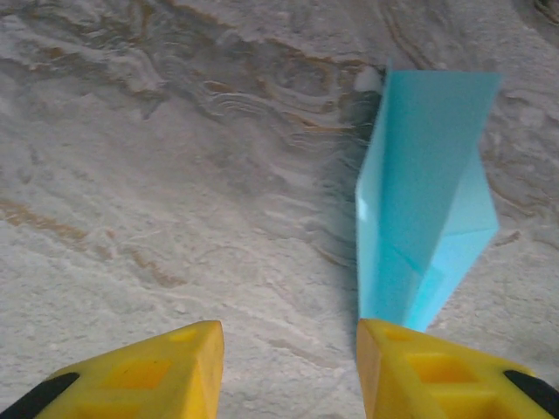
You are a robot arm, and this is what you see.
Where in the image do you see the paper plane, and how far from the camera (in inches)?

(428, 201), 7 inches

